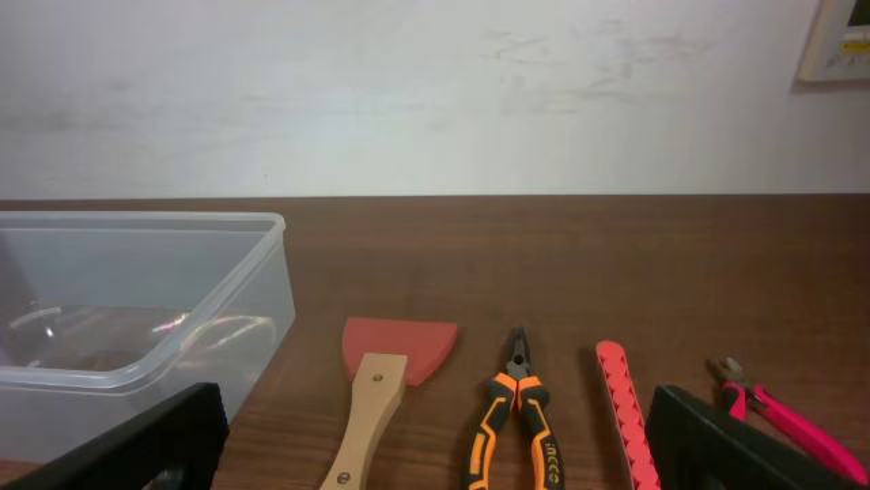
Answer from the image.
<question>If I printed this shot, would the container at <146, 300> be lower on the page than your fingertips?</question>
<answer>no</answer>
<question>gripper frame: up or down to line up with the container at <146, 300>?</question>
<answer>down</answer>
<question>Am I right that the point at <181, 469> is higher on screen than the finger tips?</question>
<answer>no</answer>
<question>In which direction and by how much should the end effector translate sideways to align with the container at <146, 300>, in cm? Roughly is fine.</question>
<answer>28 cm to the left</answer>
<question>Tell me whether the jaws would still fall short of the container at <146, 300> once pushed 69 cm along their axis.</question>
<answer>no</answer>
